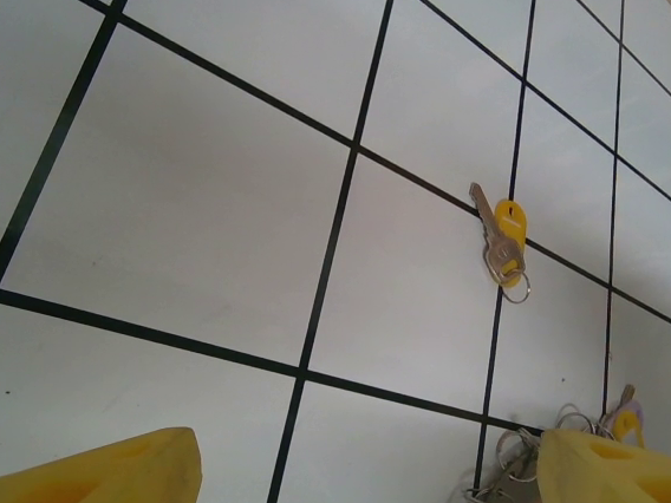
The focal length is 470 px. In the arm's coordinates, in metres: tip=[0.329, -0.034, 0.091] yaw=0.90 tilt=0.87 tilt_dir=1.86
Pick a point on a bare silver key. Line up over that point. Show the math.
Bare silver key: at (502, 250)
Where the gripper would land: (234, 420)
Error right in the picture ≈ 0.135 m
Error up in the picture ≈ 0.079 m
Picture right, in the arm's axes = (cos(yaw), sin(yaw)) = (cos(0.90), sin(0.90)) = (0.622, 0.783)
Picture up, in the arm's axes = (-sin(yaw), cos(yaw)) = (-0.783, 0.622)
Move = error right * picture right + error up * picture up = 0.135 * (0.622, 0.783) + 0.079 * (-0.783, 0.622) = (0.022, 0.155) m
Goal = tip + move = (0.329, -0.034) + (0.022, 0.155) = (0.351, 0.121) m
Length of the move = sqrt(0.022^2 + 0.155^2) = 0.157 m
Lined up to begin with (within 0.02 m)? 0.157 >= 0.02, so no
